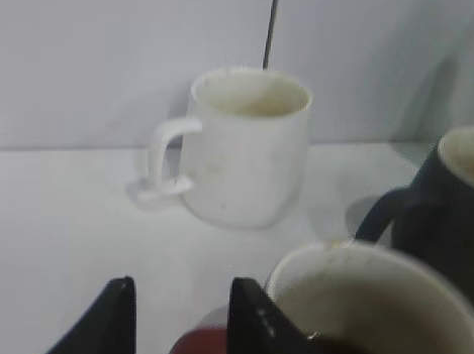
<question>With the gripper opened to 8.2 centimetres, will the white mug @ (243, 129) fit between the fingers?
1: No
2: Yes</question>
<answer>1: No</answer>
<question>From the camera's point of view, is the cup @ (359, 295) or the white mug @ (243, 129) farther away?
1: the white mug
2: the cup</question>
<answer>1: the white mug</answer>
